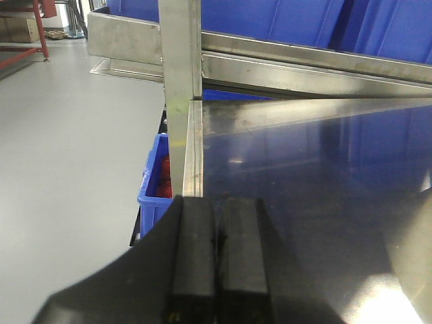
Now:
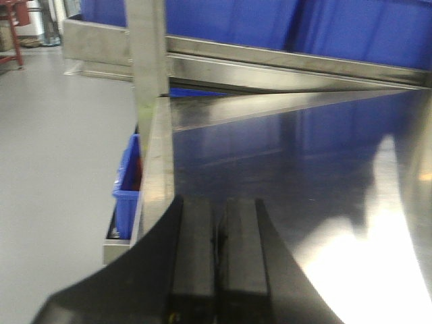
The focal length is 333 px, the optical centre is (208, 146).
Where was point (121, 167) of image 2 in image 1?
[146, 170]
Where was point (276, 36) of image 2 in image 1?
[322, 34]
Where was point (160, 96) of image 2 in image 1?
[193, 99]
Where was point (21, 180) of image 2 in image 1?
[44, 174]
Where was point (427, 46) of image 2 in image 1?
out of view
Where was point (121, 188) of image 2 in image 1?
[146, 194]
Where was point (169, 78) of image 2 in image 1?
[203, 79]
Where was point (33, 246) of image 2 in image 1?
[53, 243]
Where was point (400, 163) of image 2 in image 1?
out of view
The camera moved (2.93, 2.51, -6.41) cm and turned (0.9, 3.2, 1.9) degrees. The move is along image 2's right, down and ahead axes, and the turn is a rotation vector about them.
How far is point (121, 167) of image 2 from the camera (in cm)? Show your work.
Same point in image 1: (146, 170)
Lens distortion: small
With the camera's turn undone = (146, 170) rotated by (-0.9, -3.2, -1.9) degrees = (127, 178)
Shift in y = 178 - 167 = 11 px
Pixels from centre = 178 - 146 = 32 px
Depth = (focal length * move down - pixels from centre * move ahead) / shift = (333 * 2.51 - 32 * (-6.41)) / 11 = (835.83 - (-205.12)) / 11 = 1040.95 / 11 = 94.6 cm
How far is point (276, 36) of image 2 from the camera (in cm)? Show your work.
Same point in image 1: (322, 34)
Lens distortion: small
With the camera's turn undone = (322, 34) rotated by (-0.9, -3.2, -1.9) degrees = (297, 38)
Shift in x = 297 - 276 = 21 px
Pixels from centre = 297 - 208 = 89 px
Depth = (focal length * move right - pixels from centre * move ahead) / shift = (333 * 2.93 - 89 * (-6.41)) / 21 = (975.69 - (-570.49)) / 21 = 1546.18 / 21 = 73.6 cm
